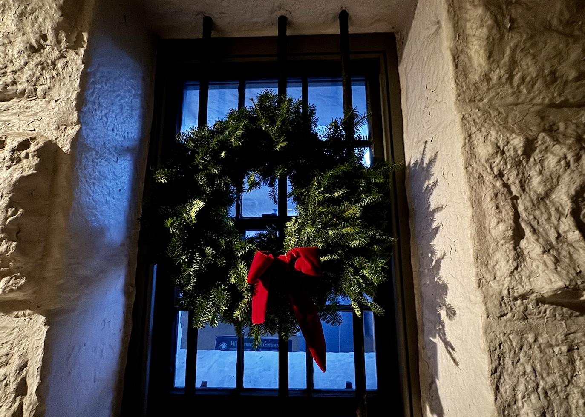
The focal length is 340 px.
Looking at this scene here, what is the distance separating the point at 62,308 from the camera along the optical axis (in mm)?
875

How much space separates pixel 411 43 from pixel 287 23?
481 mm

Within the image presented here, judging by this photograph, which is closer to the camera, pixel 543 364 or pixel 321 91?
pixel 543 364

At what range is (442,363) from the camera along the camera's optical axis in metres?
0.97

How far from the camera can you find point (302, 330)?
2.92ft

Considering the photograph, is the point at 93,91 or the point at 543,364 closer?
the point at 543,364

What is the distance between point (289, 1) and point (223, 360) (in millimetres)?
1354

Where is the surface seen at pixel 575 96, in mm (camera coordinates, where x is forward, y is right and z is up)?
(868, 714, 282)

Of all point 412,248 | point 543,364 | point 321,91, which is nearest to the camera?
point 543,364

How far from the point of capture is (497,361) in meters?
0.76

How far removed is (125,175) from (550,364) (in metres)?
1.30

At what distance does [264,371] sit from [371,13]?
1.41 m

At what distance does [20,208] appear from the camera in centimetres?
83

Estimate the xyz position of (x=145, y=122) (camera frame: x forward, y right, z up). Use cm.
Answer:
(130, -57, 34)

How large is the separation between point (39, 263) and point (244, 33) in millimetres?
1105

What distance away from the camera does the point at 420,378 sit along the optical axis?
1.11 meters

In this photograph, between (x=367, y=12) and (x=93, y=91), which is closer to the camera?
(x=93, y=91)

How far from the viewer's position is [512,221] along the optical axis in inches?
31.4

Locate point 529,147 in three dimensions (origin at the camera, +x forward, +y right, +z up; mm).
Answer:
(834, 576, 149)

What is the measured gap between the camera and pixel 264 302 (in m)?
0.87

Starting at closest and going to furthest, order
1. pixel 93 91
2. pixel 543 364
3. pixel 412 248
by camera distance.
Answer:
1. pixel 543 364
2. pixel 93 91
3. pixel 412 248

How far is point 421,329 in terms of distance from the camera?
3.68ft

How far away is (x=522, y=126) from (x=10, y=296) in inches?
52.9
